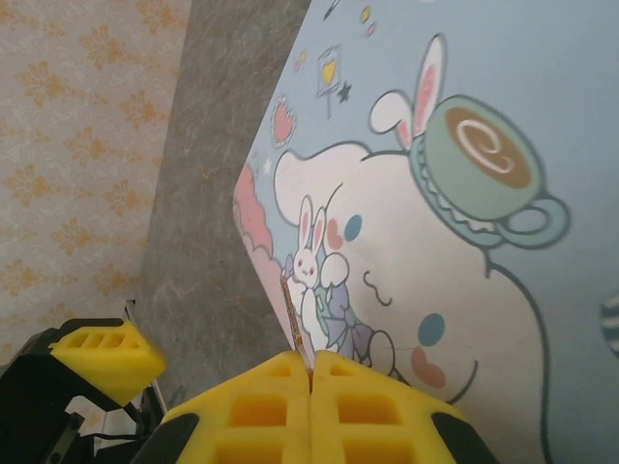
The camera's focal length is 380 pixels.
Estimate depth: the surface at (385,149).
3.7 in
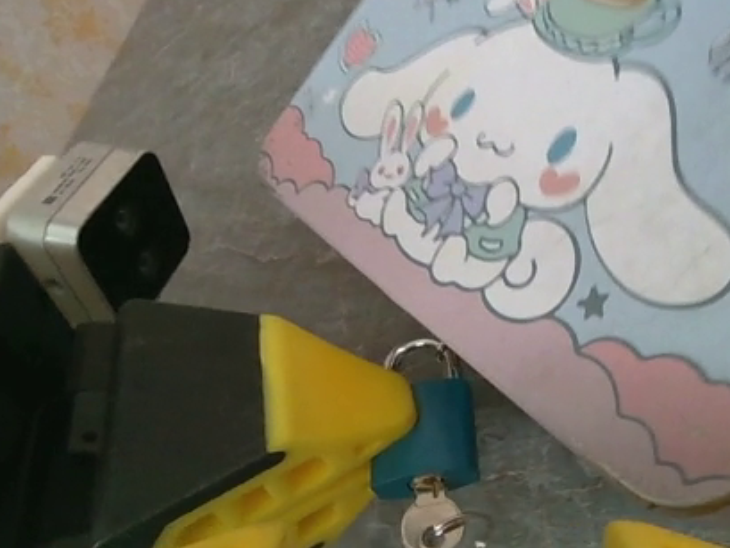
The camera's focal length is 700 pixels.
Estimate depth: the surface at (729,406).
3.9 in
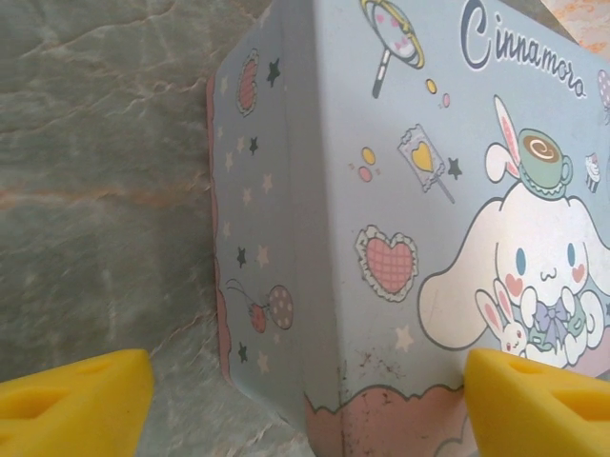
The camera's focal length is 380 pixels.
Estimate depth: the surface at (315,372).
3.1 in
